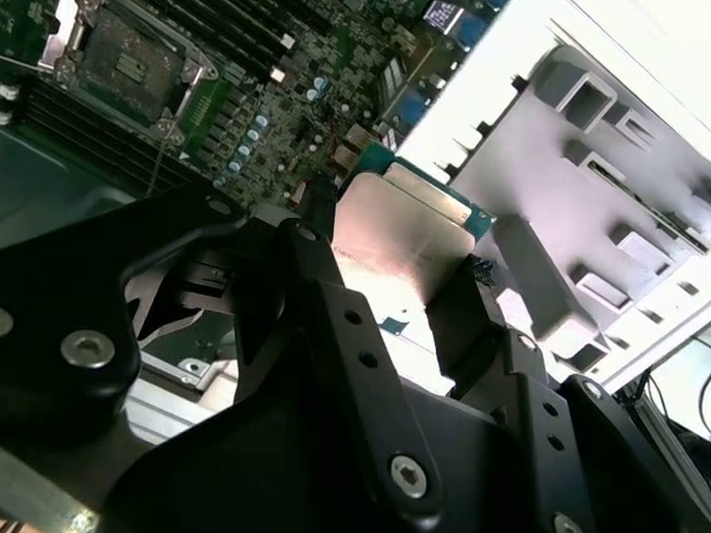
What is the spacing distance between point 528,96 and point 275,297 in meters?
0.316

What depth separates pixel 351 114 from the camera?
13.43 inches

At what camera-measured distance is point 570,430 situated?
8.9 centimetres

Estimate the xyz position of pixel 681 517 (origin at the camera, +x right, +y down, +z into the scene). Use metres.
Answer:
(0.056, 0.044, 0.082)

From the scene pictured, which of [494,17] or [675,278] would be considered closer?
[494,17]

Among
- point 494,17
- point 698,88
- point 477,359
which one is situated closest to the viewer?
point 477,359

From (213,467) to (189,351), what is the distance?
0.768ft

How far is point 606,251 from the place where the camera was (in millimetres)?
415

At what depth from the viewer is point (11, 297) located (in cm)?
6.5

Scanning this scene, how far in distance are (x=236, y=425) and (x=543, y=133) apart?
0.360m

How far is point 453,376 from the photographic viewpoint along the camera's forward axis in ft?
0.426

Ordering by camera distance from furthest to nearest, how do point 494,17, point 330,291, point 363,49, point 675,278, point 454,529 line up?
point 675,278
point 363,49
point 494,17
point 330,291
point 454,529

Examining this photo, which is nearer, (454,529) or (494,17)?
(454,529)

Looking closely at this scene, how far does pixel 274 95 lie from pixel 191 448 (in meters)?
0.314

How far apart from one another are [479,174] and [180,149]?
0.229 m

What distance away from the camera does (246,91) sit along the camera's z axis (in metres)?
0.338

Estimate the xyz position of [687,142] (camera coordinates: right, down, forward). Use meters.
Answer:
(0.254, -0.095, 0.368)

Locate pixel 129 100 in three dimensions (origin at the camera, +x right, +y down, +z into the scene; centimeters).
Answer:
(-15.9, -11.7, 33.9)

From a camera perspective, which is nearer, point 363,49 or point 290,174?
point 363,49

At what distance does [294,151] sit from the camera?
0.359 metres

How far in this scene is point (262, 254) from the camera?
0.108 m

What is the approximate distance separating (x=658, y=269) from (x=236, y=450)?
44.8 cm

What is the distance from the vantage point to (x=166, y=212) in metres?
0.096
